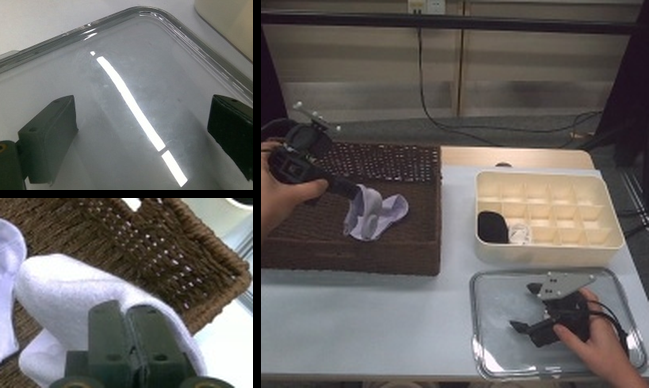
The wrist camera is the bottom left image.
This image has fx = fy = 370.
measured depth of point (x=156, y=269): 324 mm.
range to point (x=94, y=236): 359 mm.
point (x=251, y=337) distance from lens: 372 mm.
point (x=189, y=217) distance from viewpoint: 250 mm.
